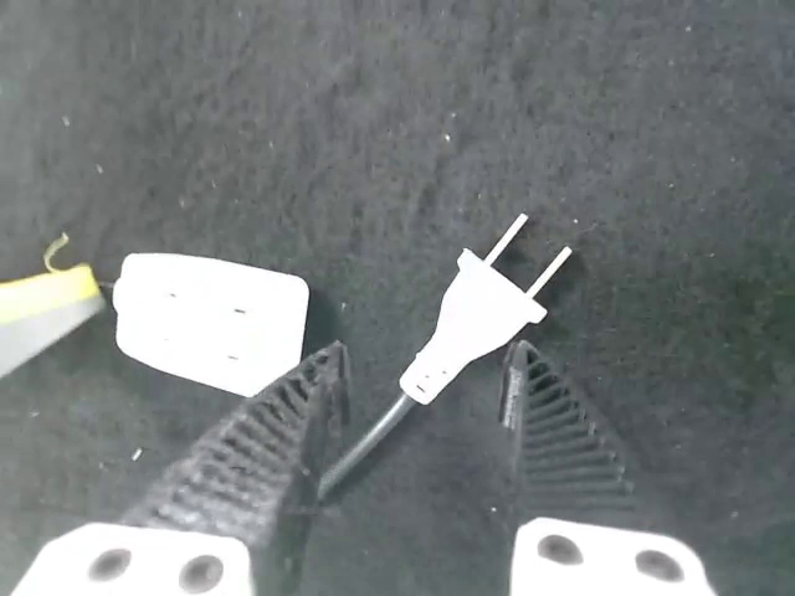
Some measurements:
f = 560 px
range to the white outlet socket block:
14.4 centimeters
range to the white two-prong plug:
13.9 centimeters
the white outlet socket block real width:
3.2 centimeters
